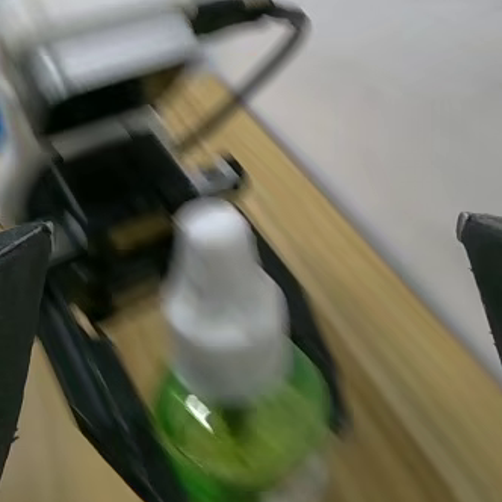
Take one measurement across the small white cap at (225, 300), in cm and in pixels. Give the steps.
Physical span: about 2.5 cm
Endpoints: (163, 311), (281, 292)
Apparent span = sqrt((281 - 163)^2 + (311 - 292)^2) = 120 px
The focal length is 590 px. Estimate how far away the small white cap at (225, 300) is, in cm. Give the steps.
Distance = focal length * physical span / apparent span = 590 * 2.5 / 120 = 12.3 cm
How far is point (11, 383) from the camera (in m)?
0.08
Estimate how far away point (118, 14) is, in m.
0.14
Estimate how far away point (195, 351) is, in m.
0.12
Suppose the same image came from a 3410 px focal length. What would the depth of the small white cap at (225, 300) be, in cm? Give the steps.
Distance = focal length * physical span / apparent span = 3410 * 2.5 / 120 = 71.0 cm
